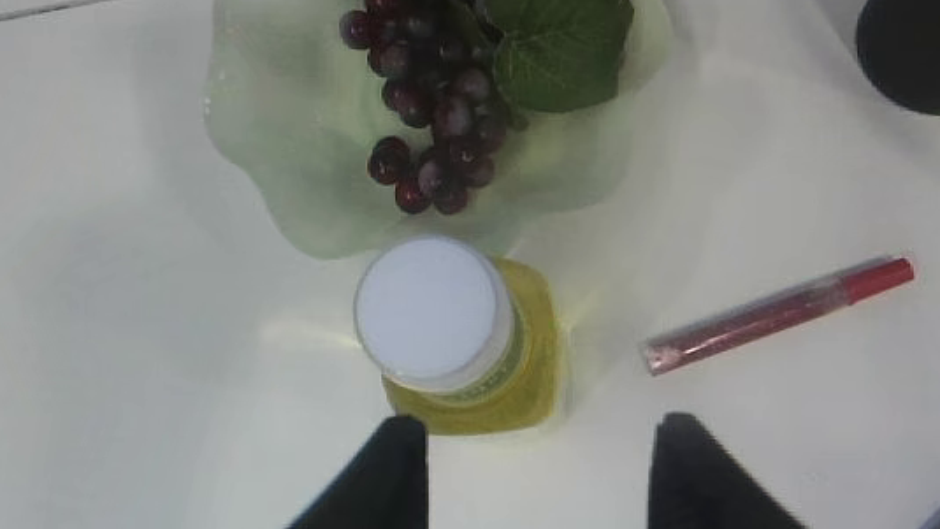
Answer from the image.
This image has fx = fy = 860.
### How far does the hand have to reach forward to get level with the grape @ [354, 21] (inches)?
13.1 inches.

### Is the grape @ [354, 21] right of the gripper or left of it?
Left.

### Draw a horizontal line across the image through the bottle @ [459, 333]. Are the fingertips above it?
No.

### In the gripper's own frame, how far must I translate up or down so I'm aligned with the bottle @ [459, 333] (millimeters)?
Down 27 millimeters.

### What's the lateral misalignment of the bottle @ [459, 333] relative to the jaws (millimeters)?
Left 19 millimeters.

